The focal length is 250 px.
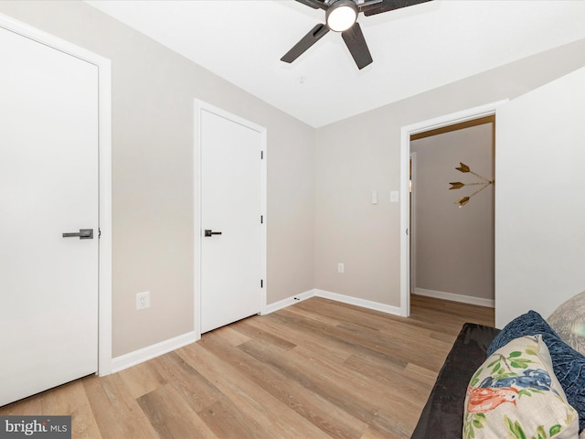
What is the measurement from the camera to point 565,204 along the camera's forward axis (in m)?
1.72

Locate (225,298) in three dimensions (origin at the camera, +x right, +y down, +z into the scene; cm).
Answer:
(-68, 80, 250)

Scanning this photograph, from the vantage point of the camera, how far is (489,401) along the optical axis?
2.00 feet

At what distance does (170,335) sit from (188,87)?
7.05 ft

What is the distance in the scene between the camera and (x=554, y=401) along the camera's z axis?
0.54 m

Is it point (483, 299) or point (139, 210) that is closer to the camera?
point (139, 210)

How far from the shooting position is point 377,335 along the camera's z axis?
7.63 feet

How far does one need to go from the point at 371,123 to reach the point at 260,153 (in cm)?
145

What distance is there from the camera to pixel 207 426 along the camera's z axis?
1292mm

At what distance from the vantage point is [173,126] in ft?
6.83

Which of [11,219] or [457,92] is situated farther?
[457,92]

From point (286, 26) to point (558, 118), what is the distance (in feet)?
6.77

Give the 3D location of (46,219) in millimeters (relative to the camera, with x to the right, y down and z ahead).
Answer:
(-1515, -3, 1519)

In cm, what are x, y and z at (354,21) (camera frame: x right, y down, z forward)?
(34, -109, 135)

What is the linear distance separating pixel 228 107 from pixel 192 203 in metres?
1.07

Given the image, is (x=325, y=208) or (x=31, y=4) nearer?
(x=31, y=4)

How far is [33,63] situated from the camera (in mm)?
1487

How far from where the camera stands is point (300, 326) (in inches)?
99.7

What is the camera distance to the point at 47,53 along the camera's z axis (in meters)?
1.53

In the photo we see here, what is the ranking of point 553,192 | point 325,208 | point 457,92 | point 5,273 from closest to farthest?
point 5,273 → point 553,192 → point 457,92 → point 325,208

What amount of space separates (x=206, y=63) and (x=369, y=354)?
290 centimetres

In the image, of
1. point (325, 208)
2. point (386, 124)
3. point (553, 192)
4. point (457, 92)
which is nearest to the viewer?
point (553, 192)

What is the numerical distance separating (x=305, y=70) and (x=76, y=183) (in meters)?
2.09
